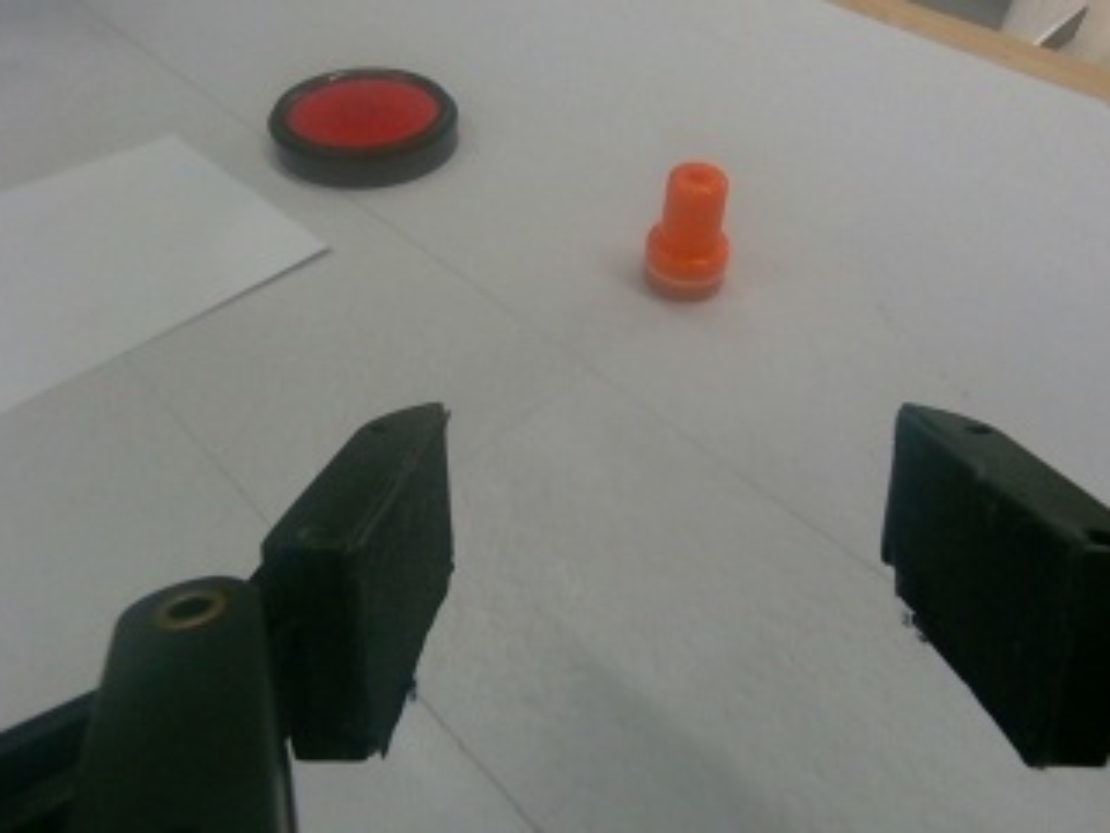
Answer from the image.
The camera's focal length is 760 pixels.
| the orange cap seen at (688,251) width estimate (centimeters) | 2.0 |
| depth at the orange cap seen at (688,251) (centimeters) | 22.7 |
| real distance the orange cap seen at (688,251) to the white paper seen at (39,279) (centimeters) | 19.9 |
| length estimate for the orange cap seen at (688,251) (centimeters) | 3.9 |
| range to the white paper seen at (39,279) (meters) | 0.230 |
